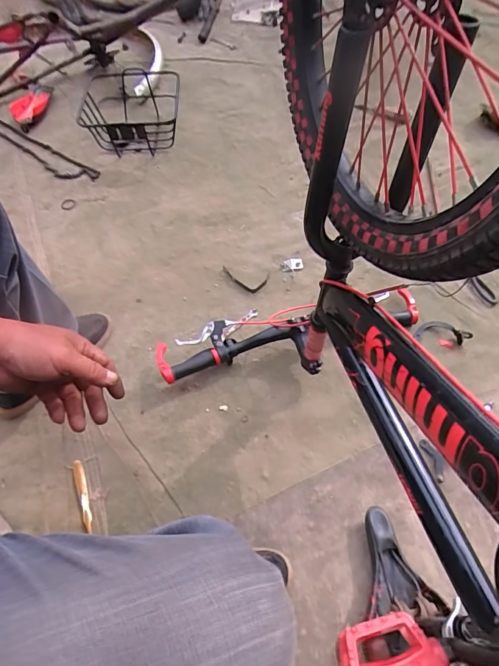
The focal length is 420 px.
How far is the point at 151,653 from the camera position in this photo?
0.238 meters

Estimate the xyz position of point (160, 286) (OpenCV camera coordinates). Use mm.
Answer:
(-207, -109, 976)

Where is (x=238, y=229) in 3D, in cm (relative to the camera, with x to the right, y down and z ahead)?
(-2.7, -25.9, 104.7)

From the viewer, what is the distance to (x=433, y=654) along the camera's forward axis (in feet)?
1.077

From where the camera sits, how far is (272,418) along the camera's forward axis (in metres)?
0.803

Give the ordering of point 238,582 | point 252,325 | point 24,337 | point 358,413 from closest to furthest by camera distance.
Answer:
point 238,582 < point 24,337 < point 358,413 < point 252,325

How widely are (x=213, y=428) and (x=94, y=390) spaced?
36.2 centimetres

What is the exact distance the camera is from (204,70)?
1.360m

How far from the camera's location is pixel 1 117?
1295 mm

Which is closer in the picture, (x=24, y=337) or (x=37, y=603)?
(x=37, y=603)

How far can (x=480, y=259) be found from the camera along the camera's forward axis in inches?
12.05

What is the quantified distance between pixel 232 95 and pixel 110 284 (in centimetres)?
74.0

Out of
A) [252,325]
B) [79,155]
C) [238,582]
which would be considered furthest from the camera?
[79,155]

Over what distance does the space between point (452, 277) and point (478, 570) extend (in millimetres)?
308

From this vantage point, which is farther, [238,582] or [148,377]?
[148,377]

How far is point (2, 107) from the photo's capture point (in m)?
1.296

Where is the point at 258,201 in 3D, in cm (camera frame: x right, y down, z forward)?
(2.3, -33.1, 105.6)

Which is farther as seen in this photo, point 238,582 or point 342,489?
point 342,489

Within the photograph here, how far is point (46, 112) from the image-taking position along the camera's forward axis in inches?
56.71

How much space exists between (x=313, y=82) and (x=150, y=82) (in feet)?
3.298

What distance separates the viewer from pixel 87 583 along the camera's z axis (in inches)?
10.71

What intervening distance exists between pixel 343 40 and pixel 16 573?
1.586 ft

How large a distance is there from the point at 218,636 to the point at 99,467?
588 millimetres
